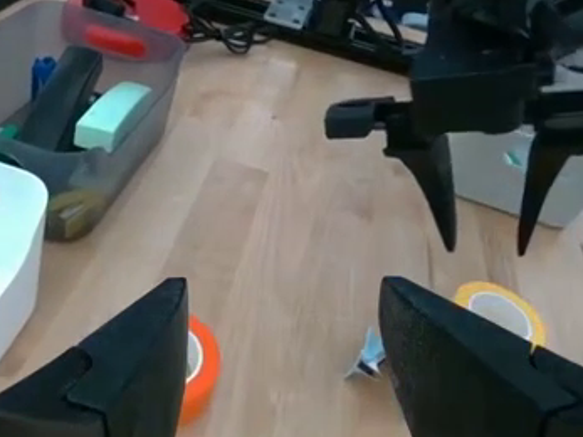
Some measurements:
Is the yellow roll at (489, 301) situated to the left of the gripper? Answer: No.
In relation to the orange tape roll at (202, 352), is the yellow roll at (489, 301) right or left in the image? Answer: Right.
